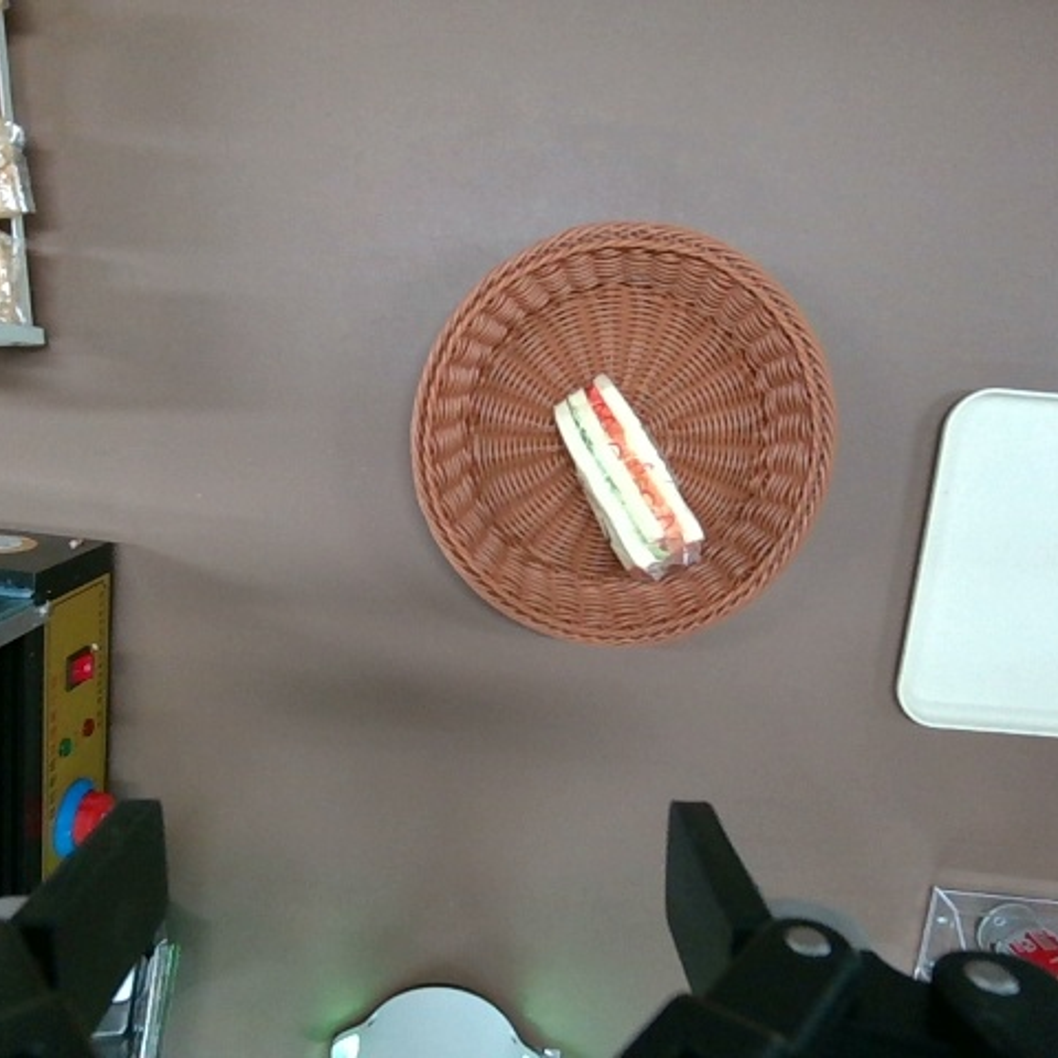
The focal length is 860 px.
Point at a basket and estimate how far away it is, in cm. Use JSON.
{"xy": [505, 516], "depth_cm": 65.2}
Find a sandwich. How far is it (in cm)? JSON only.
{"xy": [627, 477], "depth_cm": 56.3}
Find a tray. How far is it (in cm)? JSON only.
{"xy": [1052, 563], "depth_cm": 65.4}
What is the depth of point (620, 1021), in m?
0.742
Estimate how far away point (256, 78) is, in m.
0.609
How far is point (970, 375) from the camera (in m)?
0.632
